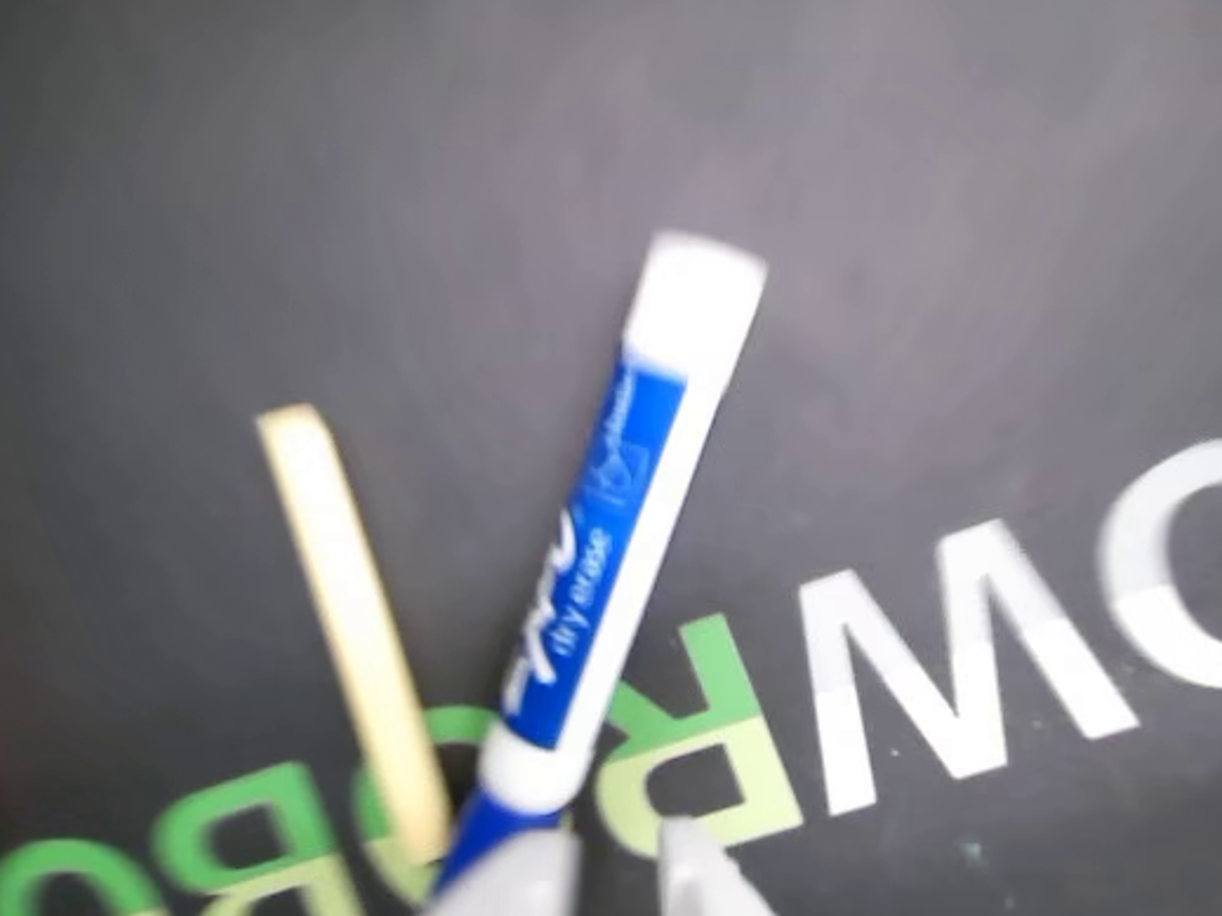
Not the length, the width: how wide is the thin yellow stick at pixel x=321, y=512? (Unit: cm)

1.1 centimetres

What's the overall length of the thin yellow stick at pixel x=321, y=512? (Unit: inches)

3.3 inches

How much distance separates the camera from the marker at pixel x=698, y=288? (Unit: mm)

119 millimetres

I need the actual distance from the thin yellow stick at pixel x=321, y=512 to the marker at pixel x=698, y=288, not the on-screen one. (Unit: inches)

2.9 inches

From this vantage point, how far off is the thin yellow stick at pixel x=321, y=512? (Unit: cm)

14.1 centimetres

